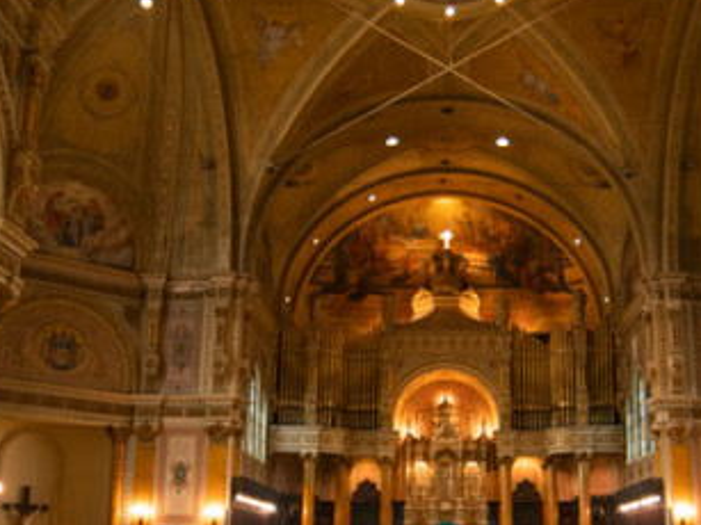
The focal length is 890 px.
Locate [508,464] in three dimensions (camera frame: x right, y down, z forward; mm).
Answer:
(6000, 7645, 32481)

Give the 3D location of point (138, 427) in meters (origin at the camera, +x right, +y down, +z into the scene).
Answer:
(-5.21, 4.25, 22.77)

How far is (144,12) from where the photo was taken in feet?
73.6

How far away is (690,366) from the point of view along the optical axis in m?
22.2

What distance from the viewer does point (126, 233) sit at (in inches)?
944

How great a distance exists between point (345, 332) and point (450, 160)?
8.07 metres

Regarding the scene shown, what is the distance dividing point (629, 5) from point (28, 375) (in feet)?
54.8

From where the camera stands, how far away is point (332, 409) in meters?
32.7

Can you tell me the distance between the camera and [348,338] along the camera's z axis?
34.2 meters

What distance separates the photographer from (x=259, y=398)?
2964 centimetres

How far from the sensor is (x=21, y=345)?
21.9 m

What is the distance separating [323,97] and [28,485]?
12425 millimetres

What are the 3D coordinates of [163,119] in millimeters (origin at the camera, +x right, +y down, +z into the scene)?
(-4594, -3457, 24121)

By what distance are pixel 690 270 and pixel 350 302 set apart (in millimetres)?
14796

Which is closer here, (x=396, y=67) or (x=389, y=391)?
(x=396, y=67)

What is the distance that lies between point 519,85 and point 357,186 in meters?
7.52

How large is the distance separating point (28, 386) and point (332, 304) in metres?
14.7

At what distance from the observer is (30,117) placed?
14350 mm

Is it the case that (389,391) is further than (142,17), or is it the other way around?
(389,391)

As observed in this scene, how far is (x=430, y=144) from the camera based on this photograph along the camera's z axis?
29355 millimetres
